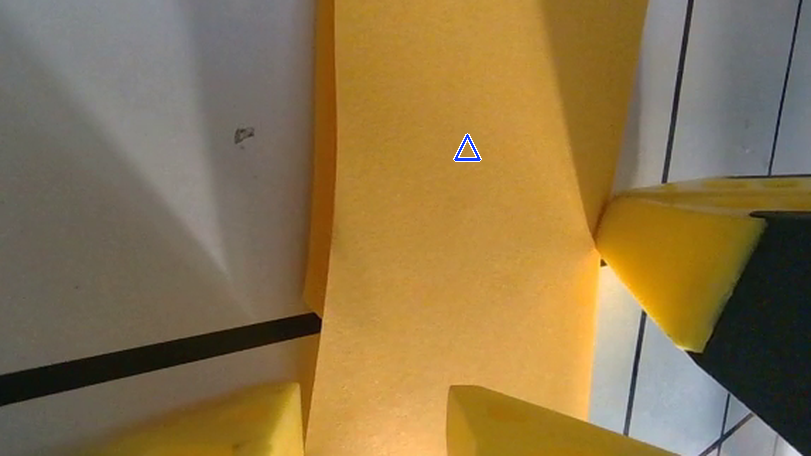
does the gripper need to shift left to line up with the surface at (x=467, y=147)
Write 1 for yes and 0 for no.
0
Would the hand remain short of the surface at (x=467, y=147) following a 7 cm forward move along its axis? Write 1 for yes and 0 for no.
0
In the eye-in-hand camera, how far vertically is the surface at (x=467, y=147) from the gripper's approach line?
3.4 cm up
